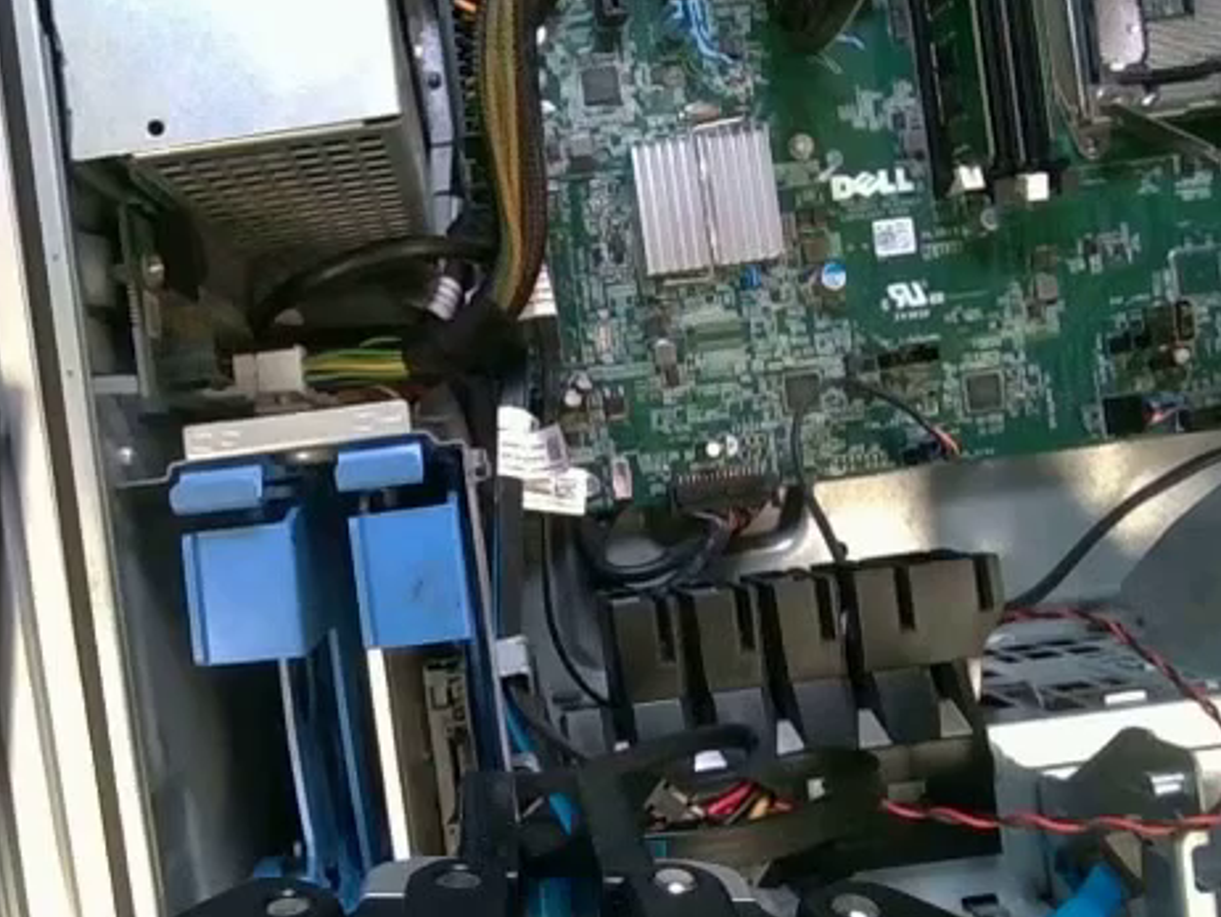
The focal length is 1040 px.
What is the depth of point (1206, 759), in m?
0.20
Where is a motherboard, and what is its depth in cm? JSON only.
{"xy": [931, 120], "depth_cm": 33.2}
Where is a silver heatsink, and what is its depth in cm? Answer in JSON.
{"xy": [709, 210], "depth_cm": 33.0}
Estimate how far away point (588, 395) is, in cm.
34.0
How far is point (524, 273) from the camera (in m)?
0.27
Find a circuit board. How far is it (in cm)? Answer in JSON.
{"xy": [1074, 318], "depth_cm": 33.7}
